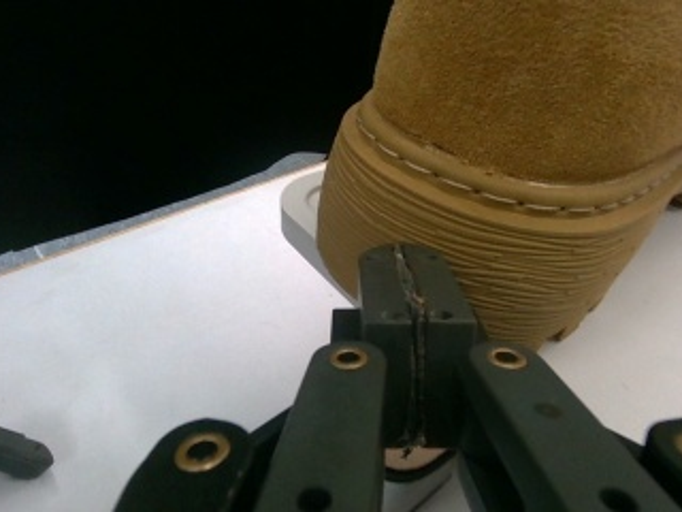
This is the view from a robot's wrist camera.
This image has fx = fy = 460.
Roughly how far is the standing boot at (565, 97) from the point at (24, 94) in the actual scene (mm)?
1007 millimeters
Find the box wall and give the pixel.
I don't see any box wall in this image.
